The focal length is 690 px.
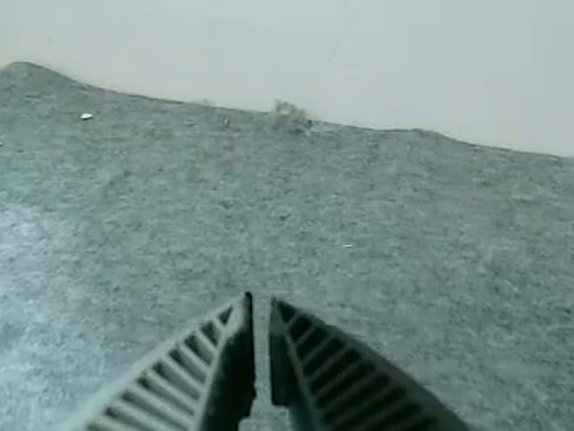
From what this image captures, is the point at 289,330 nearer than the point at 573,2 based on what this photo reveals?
Yes

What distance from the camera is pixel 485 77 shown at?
1.515 feet

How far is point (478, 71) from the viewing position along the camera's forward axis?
18.10 inches

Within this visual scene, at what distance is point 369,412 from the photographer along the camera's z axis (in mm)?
98

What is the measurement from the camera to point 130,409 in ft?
0.328

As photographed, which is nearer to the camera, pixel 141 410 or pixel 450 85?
pixel 141 410

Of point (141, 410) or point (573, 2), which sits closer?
point (141, 410)

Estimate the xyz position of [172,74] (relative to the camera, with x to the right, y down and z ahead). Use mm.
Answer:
(-91, -112, 545)

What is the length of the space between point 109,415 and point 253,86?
0.447 m

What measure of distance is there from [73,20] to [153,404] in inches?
19.64

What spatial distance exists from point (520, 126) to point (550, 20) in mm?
82

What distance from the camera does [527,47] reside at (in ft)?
1.438

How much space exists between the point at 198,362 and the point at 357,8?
386 mm

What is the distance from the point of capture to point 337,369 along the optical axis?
110 mm

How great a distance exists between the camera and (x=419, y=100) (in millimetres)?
490

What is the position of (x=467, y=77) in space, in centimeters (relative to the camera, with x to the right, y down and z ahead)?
(12.4, -9.5, 46.6)

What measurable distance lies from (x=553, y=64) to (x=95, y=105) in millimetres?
328

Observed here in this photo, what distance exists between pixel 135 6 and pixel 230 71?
0.085 m

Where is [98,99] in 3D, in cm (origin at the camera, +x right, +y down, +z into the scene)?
(-14.3, -8.8, 52.4)

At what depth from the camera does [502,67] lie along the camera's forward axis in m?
0.453

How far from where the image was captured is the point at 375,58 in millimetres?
478
